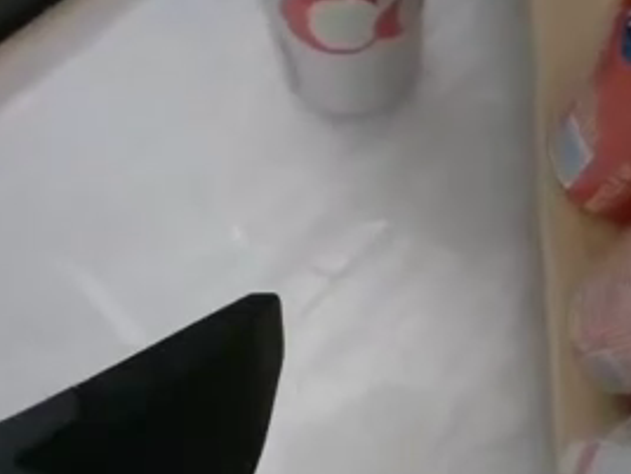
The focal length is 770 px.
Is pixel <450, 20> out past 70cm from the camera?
no

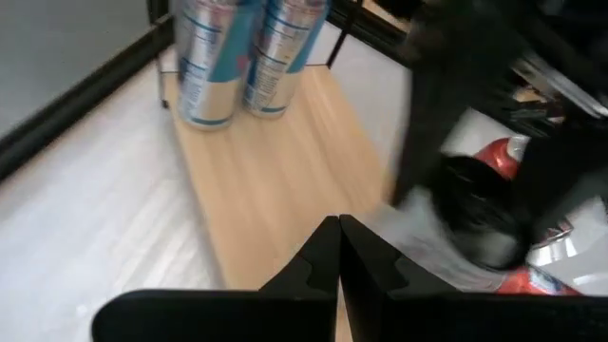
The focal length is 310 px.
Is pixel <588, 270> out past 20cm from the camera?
yes

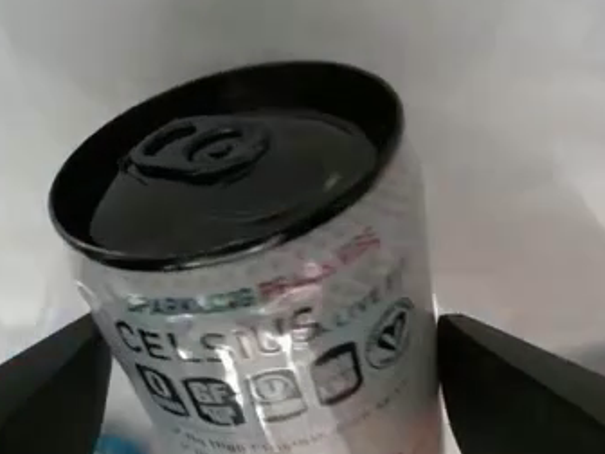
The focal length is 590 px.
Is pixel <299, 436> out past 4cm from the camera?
yes

